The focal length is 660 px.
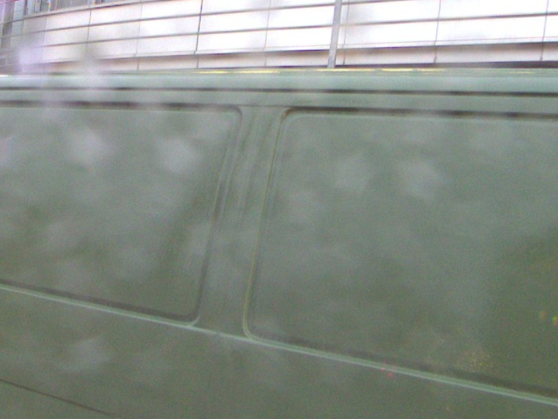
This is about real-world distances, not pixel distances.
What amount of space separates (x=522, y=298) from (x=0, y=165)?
1.36 m

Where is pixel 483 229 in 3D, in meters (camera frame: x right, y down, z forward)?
(0.36, 0.03, 1.26)

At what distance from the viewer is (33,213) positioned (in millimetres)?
1587

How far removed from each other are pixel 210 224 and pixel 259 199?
12 cm

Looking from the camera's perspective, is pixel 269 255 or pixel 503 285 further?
pixel 269 255

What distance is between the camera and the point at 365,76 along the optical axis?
1601 mm

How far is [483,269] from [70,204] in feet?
3.05

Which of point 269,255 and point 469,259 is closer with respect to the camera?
point 469,259

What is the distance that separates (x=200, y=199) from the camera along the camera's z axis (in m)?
1.62

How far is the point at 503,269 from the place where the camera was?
1.25m

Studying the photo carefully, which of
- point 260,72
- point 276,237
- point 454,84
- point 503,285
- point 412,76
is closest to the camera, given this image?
point 503,285

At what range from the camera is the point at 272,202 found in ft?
4.67

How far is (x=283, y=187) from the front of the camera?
1532 mm

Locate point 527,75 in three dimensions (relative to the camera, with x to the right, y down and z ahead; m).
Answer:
(0.51, -0.27, 1.50)

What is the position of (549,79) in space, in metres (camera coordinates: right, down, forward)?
(0.54, -0.25, 1.47)

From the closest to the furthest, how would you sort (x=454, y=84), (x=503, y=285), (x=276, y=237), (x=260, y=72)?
1. (x=503, y=285)
2. (x=276, y=237)
3. (x=454, y=84)
4. (x=260, y=72)

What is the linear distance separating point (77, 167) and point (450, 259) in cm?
88

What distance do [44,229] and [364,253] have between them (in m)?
0.78

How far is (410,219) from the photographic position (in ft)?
4.19

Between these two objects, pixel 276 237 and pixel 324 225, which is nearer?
pixel 276 237

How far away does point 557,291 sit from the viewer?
1319mm

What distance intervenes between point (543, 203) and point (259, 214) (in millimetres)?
522

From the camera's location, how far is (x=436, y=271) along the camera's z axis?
4.59 ft
